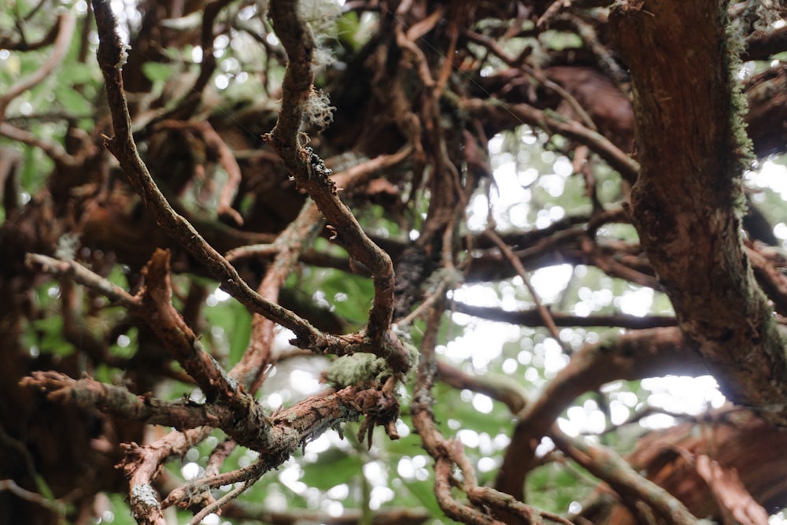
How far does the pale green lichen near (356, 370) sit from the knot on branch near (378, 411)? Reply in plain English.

approx 5.4 centimeters

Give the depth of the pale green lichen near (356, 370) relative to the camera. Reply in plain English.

77.6 centimeters.

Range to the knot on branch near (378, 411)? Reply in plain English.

Maybe 74.1 centimeters.

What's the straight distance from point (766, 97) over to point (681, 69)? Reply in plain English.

It's about 27.0 centimeters.

